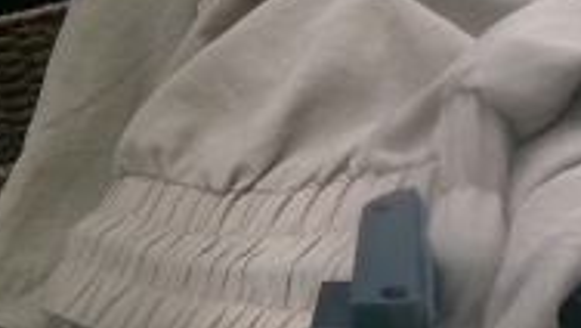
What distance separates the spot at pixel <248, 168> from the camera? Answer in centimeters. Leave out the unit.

19

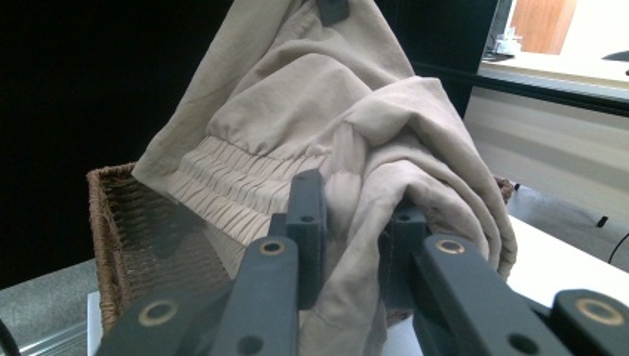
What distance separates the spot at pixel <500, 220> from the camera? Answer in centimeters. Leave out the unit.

11

